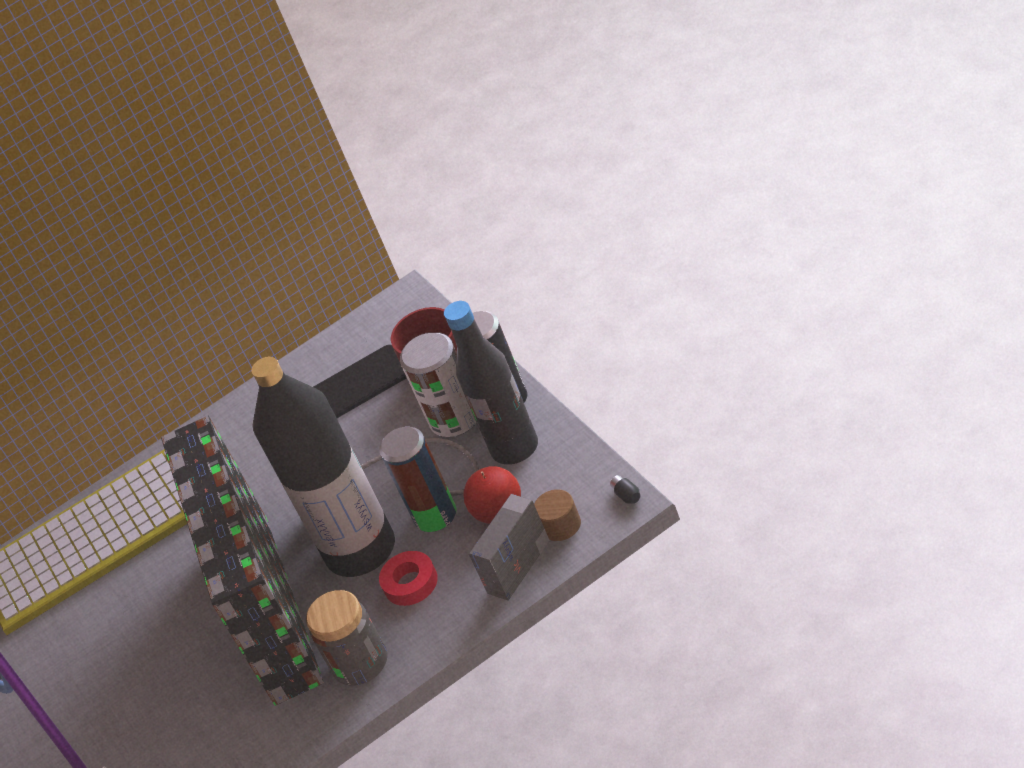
How far from the camera would you say the bottle seen at (320, 472) is? Roughly is fine. Don't use digits.

Two hundred thirty-five centimetres.

How far away from the viewer does the spot at (442, 528) sit? Roughly is fine. Don't use digits.

Two hundred forty-seven centimetres.

Depth estimate for the box seen at (509, 547), please. Roughly is fine. Don't use digits.

Two hundred thirty-five centimetres.

Distance of the spot at (237, 549) from the lens? Roughly is fine. Don't use digits.

Two hundred twenty-eight centimetres.

Say the depth of the spot at (542, 367). Roughly is fine. Don't use digits.

Three hundred sixty centimetres.

